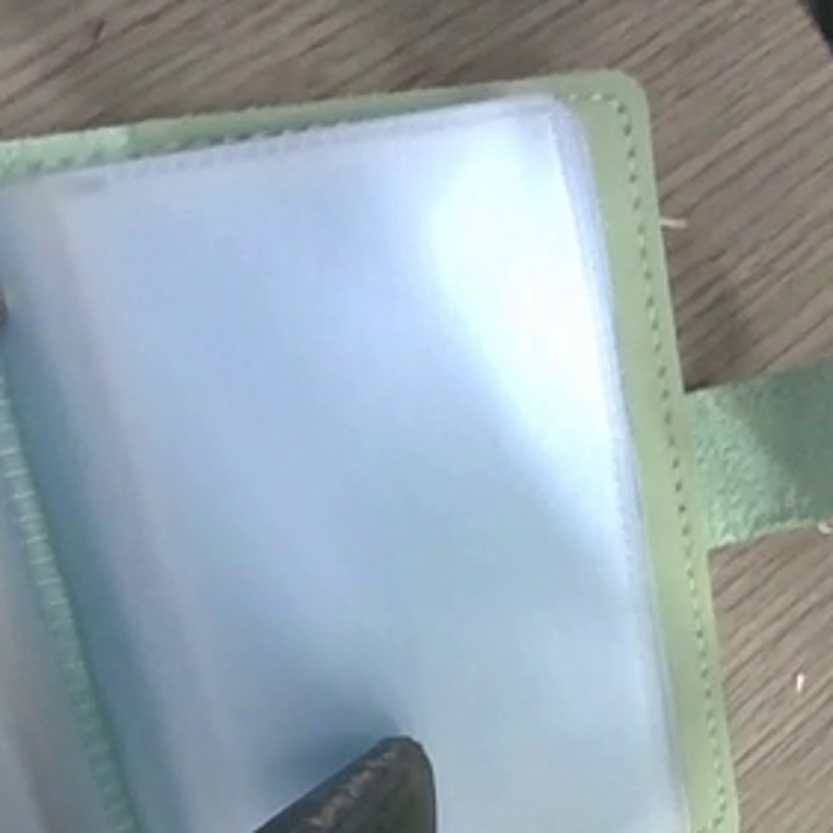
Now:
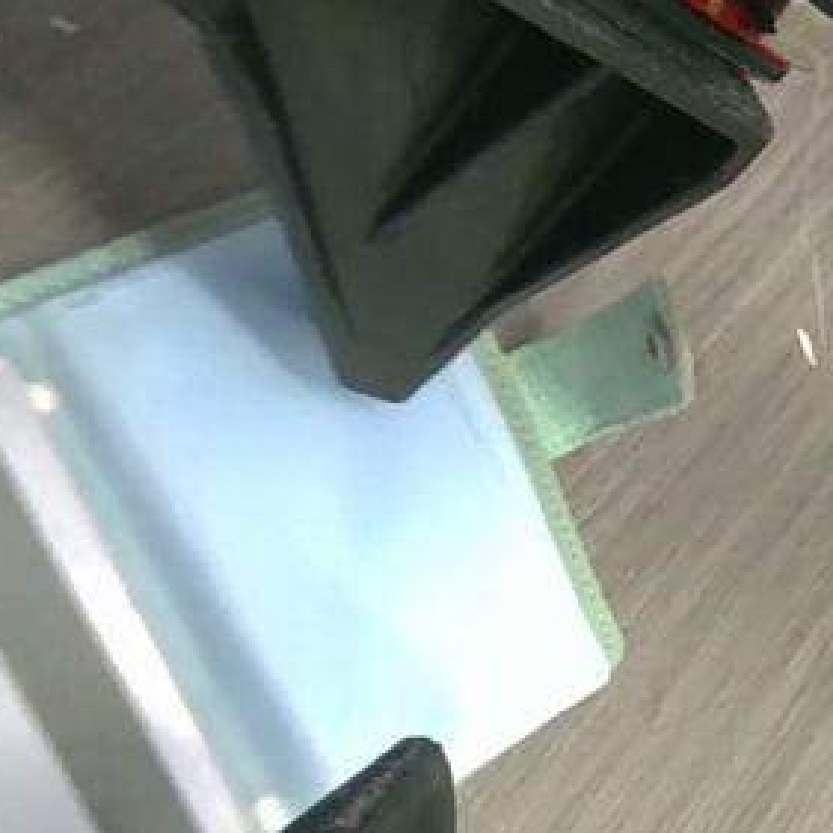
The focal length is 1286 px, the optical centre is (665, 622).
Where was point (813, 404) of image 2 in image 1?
out of view
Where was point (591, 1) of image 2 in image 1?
out of view
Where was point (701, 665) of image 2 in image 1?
out of view
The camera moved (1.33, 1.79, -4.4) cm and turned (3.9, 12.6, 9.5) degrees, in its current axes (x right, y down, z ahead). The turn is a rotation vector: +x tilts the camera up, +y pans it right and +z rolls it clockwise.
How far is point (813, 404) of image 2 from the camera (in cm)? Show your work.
In image 1: out of view, so can't triangulate
Depth by eye ≈ 29.7 cm
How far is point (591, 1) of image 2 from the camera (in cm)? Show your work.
In image 1: out of view, so can't triangulate
Depth by eye ≈ 13.2 cm
